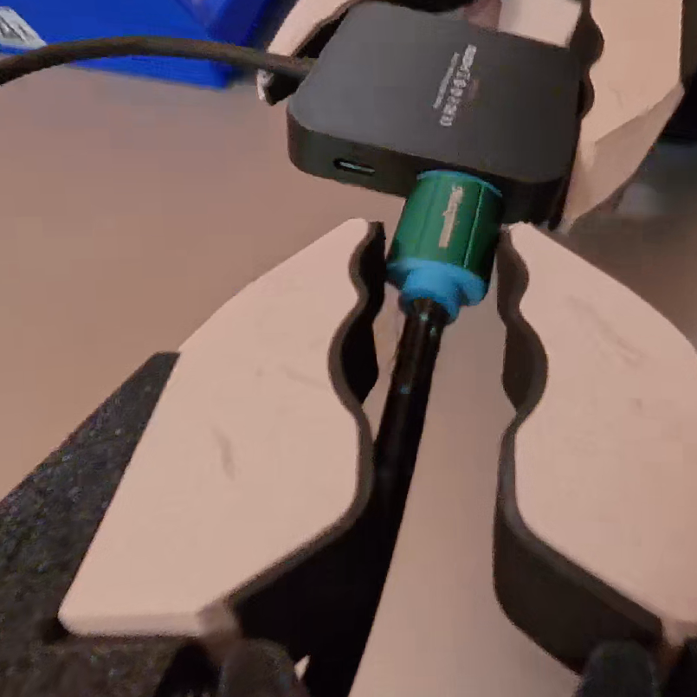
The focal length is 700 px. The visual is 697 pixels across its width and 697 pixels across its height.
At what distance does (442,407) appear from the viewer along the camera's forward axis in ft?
0.958

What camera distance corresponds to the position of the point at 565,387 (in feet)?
0.279

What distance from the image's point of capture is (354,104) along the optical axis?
0.151 metres

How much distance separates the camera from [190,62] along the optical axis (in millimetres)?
381

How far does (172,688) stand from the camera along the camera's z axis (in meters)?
0.065

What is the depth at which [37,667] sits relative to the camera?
65mm

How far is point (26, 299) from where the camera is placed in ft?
1.229

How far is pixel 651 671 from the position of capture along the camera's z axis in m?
0.057

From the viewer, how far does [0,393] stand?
35.5 centimetres
